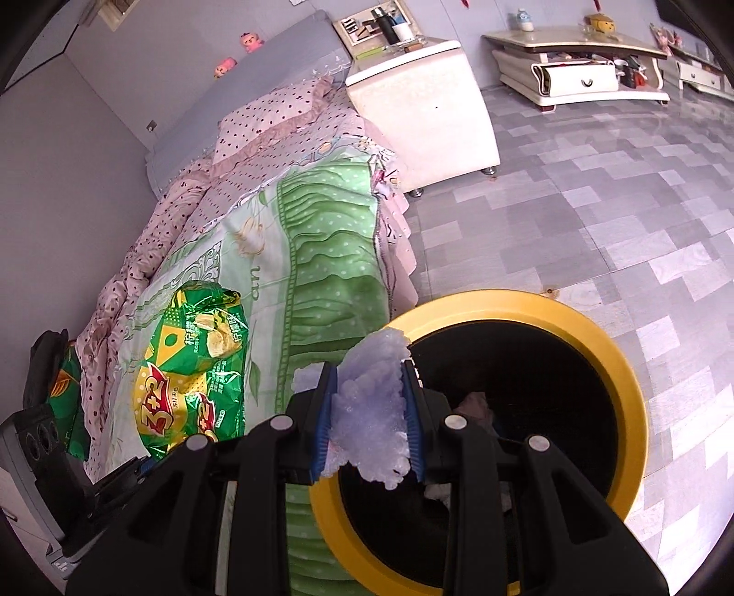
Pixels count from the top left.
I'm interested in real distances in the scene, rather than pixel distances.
The vector from point (321, 305) to point (158, 136) has a length of 2.82 m.
Along the camera's viewing axis, point (486, 106) is 1.41 m out.
The camera is separated from point (359, 112) by 0.87 m.
In camera coordinates, point (247, 78) has a depth of 1.34 m.
In camera coordinates, point (295, 83) has a depth of 1.31 m.
The distance of point (295, 83) from point (359, 112) is about 0.87 m.
